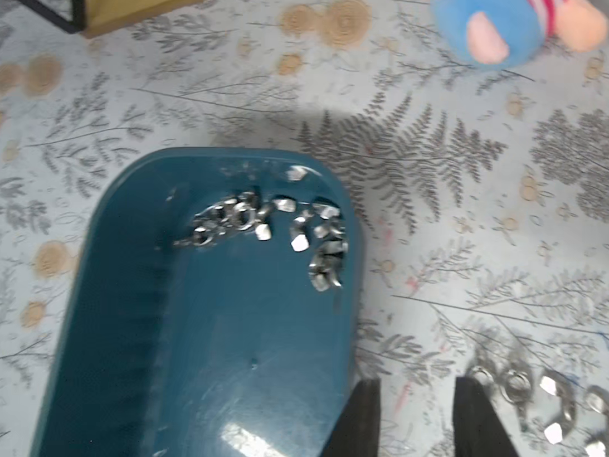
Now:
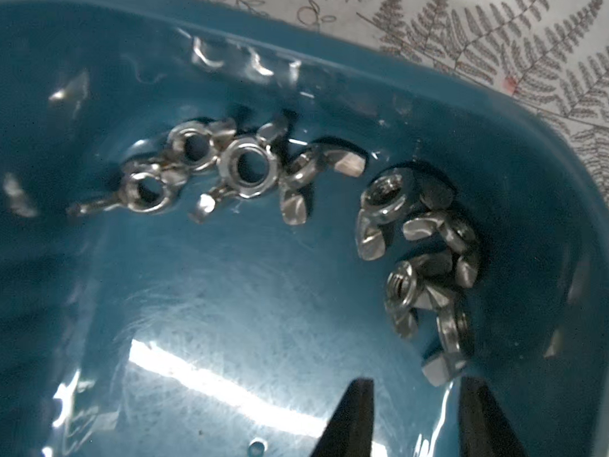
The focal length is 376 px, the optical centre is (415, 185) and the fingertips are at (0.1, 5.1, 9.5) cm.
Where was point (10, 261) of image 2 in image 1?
[148, 268]
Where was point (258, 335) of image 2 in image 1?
[251, 297]
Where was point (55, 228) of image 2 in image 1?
[166, 254]
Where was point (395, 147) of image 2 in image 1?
[307, 193]
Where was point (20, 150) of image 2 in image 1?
[156, 224]
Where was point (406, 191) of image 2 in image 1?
[314, 213]
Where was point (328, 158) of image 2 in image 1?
[276, 204]
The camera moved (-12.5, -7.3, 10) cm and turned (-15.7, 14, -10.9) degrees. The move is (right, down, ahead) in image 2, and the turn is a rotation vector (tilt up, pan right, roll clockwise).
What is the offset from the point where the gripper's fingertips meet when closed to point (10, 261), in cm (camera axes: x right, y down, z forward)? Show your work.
Same point in image 1: (148, 268)
Lens distortion: small
With the camera's turn undone = (148, 268) rotated by (15.7, -14, 10.9) degrees = (-25, 97)
Disparity in y = 97 - 261 = -164 px
Pixels from centre = 97 - 185 = -88 px
Depth = (focal length × move down - pixels from centre × move ahead) / disparity = (376 × (-7.3) - (-88) × 10) / (-164) = (-2744.8 - (-880)) / (-164) = -1864.8 / (-164) = 11.4 cm
Right of the camera ≈ -12.3 cm
Down from the camera ≈ 2.1 cm
Offset = (right, down, depth) - fingertips = (-12.3, 2.1, 11.4) - (0.1, 5.1, 9.5) = (-12.4, -3.0, 1.9) cm
Between the fingers? no
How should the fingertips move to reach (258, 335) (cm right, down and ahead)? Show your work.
Same point in image 1: (251, 297)
Lens distortion: small
With the camera's turn undone = (251, 297) rotated by (15.7, -14, 10.9) degrees = (123, 154)
Disparity in y = 154 - 335 = -181 px
Pixels from centre = 154 - 185 = -31 px
Depth = (focal length × move down - pixels from centre × move ahead) / disparity = (376 × (-7.3) - (-31) × 10) / (-181) = (-2744.8 - (-310)) / (-181) = -2434.8 / (-181) = 13.5 cm
Right of the camera ≈ -5.6 cm
Down from the camera ≈ 5.0 cm
Offset = (right, down, depth) - fingertips = (-5.6, 5.0, 13.5) - (0.1, 5.1, 9.5) = (-5.7, -0.1, 4.0) cm
Between the fingers? no
